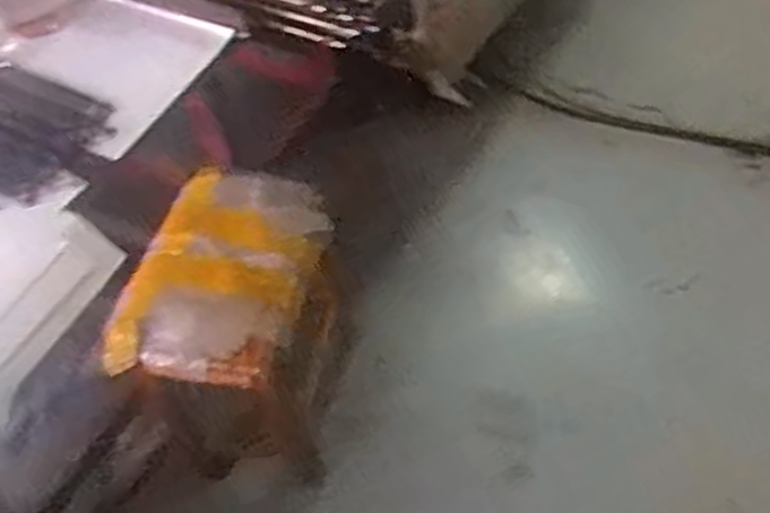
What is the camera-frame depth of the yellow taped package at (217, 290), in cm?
132.9
